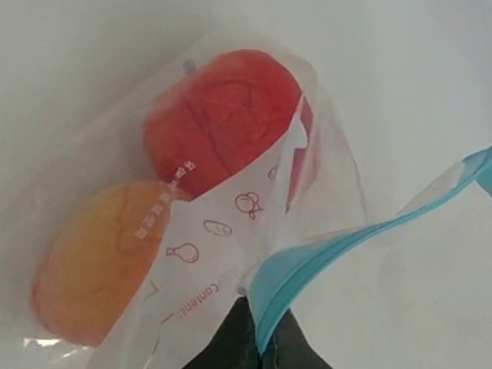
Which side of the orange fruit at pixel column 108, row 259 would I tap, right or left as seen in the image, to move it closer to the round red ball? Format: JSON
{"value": "left"}
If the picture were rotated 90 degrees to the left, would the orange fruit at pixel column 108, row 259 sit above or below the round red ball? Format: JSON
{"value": "below"}
